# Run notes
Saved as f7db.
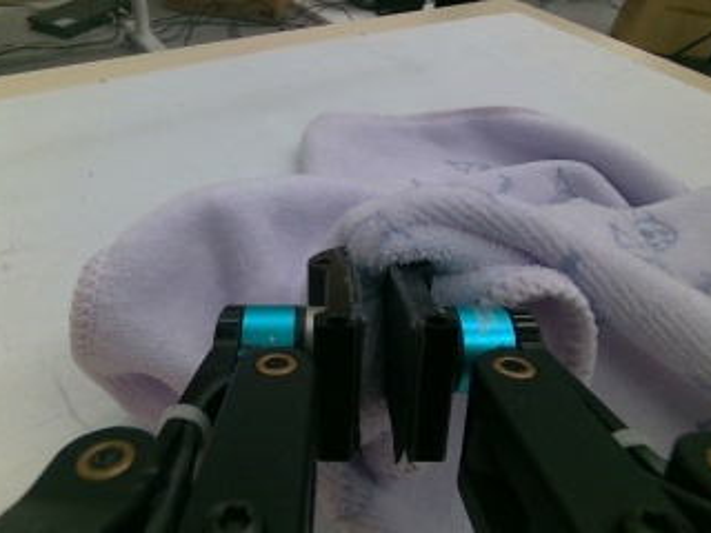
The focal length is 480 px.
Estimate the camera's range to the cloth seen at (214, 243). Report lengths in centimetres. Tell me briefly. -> It's roughly 12.7 centimeters from the lens.
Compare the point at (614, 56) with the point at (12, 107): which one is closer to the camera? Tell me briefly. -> The point at (12, 107) sits closer.
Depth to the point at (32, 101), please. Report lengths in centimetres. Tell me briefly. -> About 25.2 centimeters from the camera.
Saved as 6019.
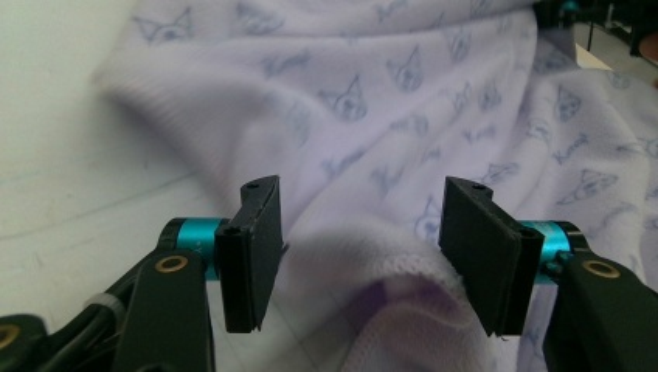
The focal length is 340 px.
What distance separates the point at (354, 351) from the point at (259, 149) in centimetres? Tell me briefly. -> roughly 7.5 centimeters
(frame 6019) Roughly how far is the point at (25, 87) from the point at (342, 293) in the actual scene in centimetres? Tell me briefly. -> Somewhere around 15.9 centimeters.
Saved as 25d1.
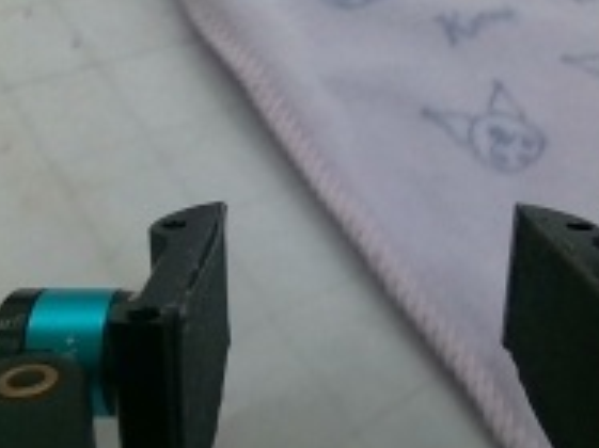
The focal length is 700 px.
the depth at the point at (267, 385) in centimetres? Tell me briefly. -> The depth is 11.7 centimeters.
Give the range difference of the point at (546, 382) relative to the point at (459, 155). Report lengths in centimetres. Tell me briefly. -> My estimate is -7.3 centimeters.
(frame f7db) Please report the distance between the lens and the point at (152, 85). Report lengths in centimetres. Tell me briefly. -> The camera is 28.2 centimeters from the point at (152, 85).
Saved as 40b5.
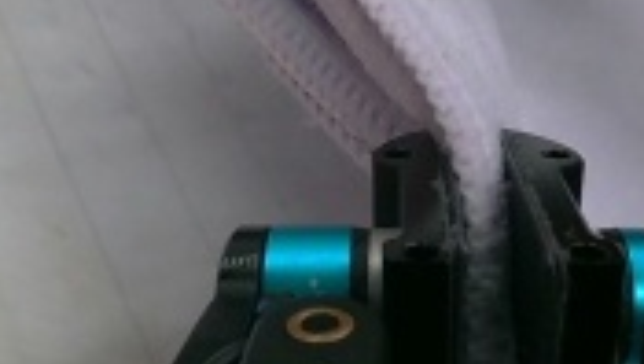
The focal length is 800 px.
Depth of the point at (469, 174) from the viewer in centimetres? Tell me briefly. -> About 9.2 centimeters.
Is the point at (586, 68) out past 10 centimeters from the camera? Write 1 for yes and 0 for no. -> 1
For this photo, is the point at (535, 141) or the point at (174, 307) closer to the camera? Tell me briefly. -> Closer: the point at (535, 141)
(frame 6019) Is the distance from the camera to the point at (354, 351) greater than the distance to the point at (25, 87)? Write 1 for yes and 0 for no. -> 0
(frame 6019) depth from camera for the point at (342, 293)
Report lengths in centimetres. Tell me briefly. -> Around 12.1 centimeters.
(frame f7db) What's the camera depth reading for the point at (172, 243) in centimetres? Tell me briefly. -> Around 11.3 centimeters.
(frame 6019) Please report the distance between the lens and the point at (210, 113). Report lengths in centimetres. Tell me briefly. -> Somewhere near 12.1 centimeters.
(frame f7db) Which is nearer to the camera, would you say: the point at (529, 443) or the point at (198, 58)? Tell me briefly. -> The point at (529, 443).
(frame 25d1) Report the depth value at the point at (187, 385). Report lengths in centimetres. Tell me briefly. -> Depth: 7.3 centimeters.
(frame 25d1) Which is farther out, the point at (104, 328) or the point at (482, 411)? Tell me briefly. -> The point at (482, 411) lies farther out.
